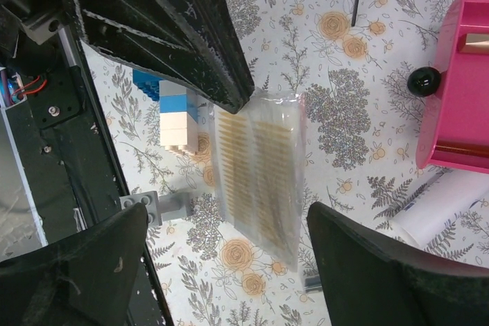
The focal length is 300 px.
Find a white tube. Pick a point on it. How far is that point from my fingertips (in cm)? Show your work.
Where the fingertips would meet: at (227, 206), depth ≈ 14.9 cm
White tube: at (462, 186), depth ≈ 32.7 cm
Ahead = object depth - fingertip depth = 32.7 - 14.9 = 17.8 cm
Right of the fingertips ≈ 25.8 cm
Down from the fingertips ≈ 0.0 cm
Total distance = sqrt(ahead^2 + right^2 + down^2) = sqrt(17.8^2 + 25.8^2 + 0.0^2) = 31.3 cm
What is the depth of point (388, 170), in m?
0.374
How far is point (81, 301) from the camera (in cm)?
8.3
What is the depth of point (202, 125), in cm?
40.3
